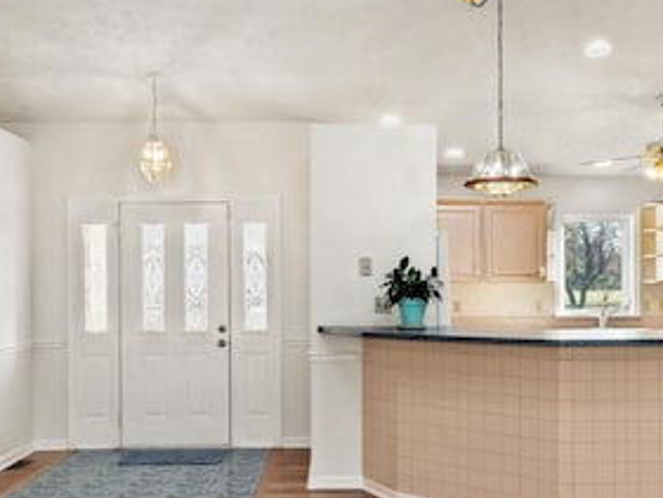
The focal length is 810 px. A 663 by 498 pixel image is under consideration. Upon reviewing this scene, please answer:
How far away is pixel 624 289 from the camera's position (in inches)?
328

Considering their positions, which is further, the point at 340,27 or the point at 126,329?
the point at 126,329

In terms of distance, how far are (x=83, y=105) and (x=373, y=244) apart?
8.68 feet

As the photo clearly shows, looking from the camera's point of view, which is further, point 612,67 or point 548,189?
point 548,189

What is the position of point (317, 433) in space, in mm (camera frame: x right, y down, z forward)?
(-91, 1241, 5602)

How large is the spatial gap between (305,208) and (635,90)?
9.23ft

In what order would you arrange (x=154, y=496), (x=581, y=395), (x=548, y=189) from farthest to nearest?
1. (x=548, y=189)
2. (x=154, y=496)
3. (x=581, y=395)

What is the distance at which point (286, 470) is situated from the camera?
6.02 meters

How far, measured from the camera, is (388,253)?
5.69m

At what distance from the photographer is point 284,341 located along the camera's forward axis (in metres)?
6.86

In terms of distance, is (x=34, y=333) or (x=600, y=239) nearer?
(x=34, y=333)

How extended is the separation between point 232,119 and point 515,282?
3.35 metres

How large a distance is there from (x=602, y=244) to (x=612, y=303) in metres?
0.62

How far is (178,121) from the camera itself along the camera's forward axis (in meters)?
6.82

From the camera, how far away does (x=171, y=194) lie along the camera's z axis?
6842mm

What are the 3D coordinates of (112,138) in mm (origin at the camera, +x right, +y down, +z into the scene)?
(-1839, -941, 6832)

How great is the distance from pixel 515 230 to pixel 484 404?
140 inches

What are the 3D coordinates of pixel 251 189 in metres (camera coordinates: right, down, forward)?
(-0.67, -0.51, 6.85)

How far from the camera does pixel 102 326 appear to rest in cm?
686

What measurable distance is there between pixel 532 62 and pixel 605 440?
2725mm

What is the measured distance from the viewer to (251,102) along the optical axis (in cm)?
643

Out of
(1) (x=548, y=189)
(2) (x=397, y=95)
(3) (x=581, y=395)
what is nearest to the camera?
(3) (x=581, y=395)

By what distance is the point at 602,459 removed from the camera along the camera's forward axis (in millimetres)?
4483
